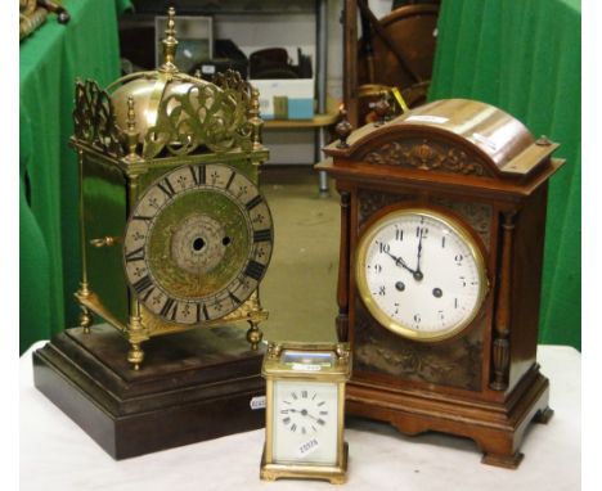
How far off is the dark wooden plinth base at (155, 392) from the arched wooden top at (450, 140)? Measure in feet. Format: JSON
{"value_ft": 1.2}
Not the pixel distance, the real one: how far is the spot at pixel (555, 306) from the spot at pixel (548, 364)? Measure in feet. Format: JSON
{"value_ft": 1.1}
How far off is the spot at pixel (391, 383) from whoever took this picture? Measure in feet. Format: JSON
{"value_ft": 5.3}
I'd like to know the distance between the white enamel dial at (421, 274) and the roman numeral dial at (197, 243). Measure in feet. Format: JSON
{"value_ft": 0.7}
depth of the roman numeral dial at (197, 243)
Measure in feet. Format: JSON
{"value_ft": 5.3}
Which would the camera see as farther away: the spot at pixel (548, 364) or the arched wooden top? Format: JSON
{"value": "spot at pixel (548, 364)"}
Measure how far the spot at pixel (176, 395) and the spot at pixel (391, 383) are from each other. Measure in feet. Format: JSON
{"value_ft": 0.7}
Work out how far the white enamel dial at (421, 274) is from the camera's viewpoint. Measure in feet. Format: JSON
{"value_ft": 5.2}
